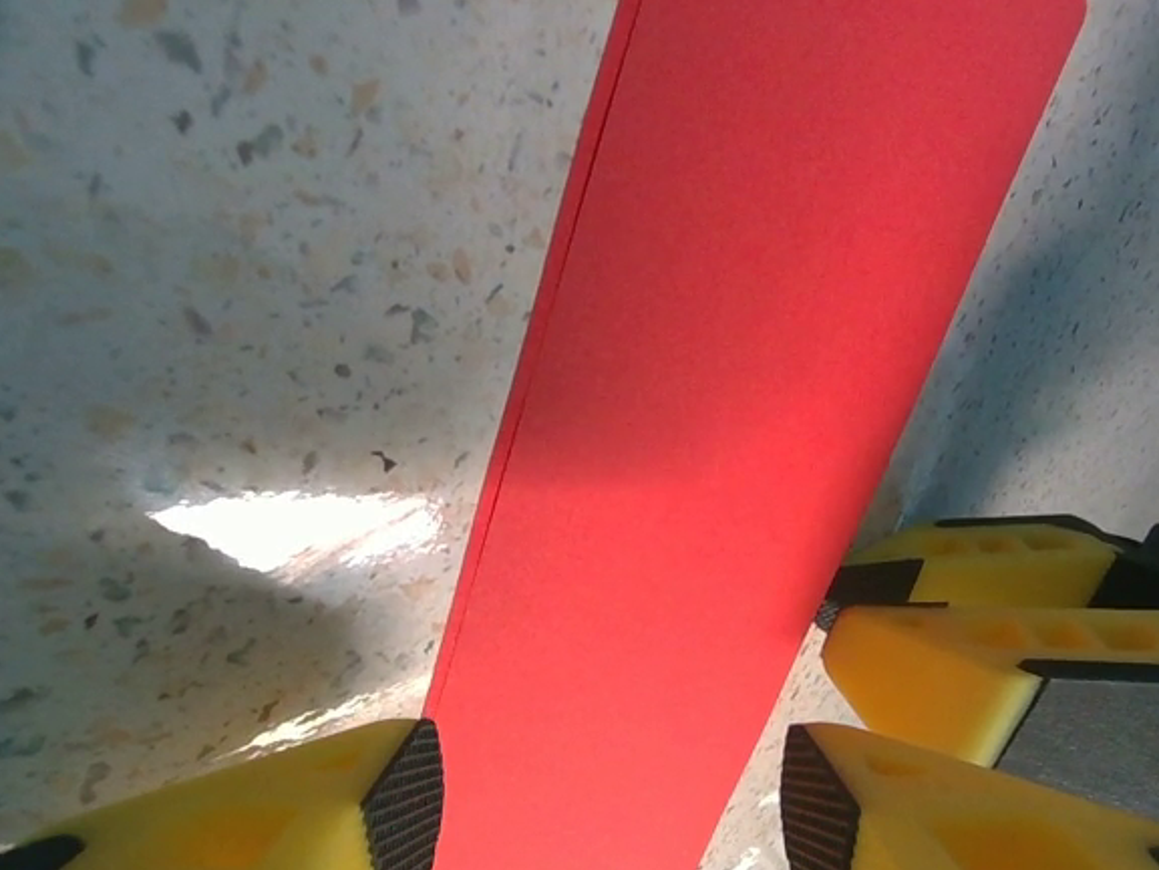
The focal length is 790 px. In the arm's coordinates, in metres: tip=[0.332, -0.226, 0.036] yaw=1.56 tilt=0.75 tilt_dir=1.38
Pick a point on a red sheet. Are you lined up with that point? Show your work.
Red sheet: pixel (797, 154)
Where the gripper would land if it went straight down: (485, 640)
Error right in the picture ≈ 0.056 m
Error up in the picture ≈ 0.056 m
Picture right, in the arm's axes = (cos(yaw), sin(yaw)) = (cos(1.56), sin(1.56)) = (0.011, 1.000)
Picture up, in the arm's axes = (-sin(yaw), cos(yaw)) = (-1.000, 0.011)
Move = error right × picture right + error up × picture up = 0.056 × (0.011, 1.000) + 0.056 × (-1.000, 0.011) = (-0.055, 0.057) m
New position = tip + move = (0.332, -0.226) + (-0.055, 0.057) = (0.277, -0.169) m
Distance to move = √((-0.055)² + 0.057²) = 0.079 m
Lined up (within 0.02 m)? 0.079 ≥ 0.02, so no
